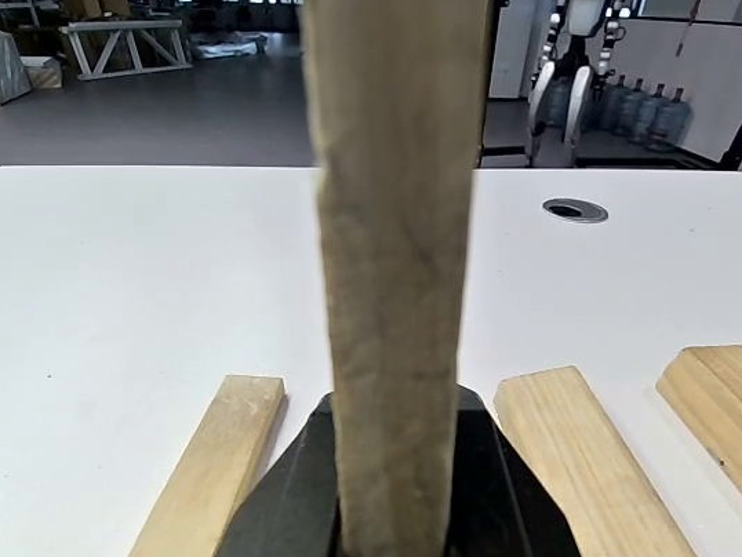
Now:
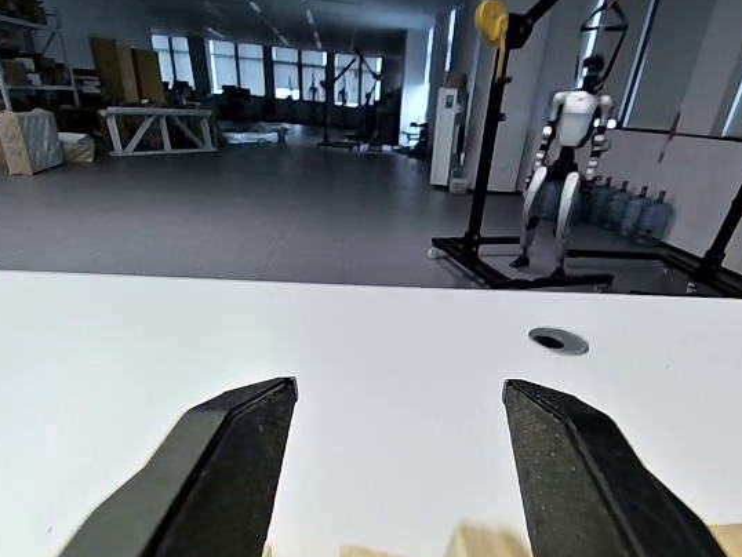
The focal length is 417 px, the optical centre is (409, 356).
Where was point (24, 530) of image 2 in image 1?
[23, 379]
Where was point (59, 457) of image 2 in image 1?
[54, 318]
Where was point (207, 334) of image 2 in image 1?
[197, 212]
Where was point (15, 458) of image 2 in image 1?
[8, 321]
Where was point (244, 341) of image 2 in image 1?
[237, 217]
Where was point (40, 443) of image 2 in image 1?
[32, 307]
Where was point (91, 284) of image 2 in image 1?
[69, 173]
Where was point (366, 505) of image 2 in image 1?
hidden
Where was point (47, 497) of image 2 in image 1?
[45, 351]
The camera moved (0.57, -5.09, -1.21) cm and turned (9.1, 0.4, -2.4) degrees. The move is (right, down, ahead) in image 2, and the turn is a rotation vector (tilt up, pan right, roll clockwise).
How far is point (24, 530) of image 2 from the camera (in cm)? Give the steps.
Same point in image 1: (23, 379)
Lens distortion: small
Corrected for the turn = (23, 379) rotated by (-9.1, -0.4, 2.4) degrees = (8, 430)
Shift in y = 430 - 530 = -100 px
Pixels from centre = 430 - 356 = 74 px
Depth = (focal length · move down - pixels from centre · move ahead) / shift = (417 · (-5.09) - 74 · (-1.21)) / (-100) = (-2122.53 - (-89.54)) / (-100) = -2032.99 / (-100) = 20.3 cm
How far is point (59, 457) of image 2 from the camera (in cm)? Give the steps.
Same point in image 1: (54, 318)
Lens distortion: small
Corrected for the turn = (54, 318) rotated by (-9.1, -0.4, 2.4) degrees = (51, 369)
Shift in y = 369 - 457 = -88 px
Pixels from centre = 369 - 356 = 13 px
Depth = (focal length · move down - pixels from centre · move ahead) / shift = (417 · (-5.09) - 13 · (-1.21)) / (-88) = (-2122.53 - (-15.73)) / (-88) = -2106.8 / (-88) = 23.9 cm
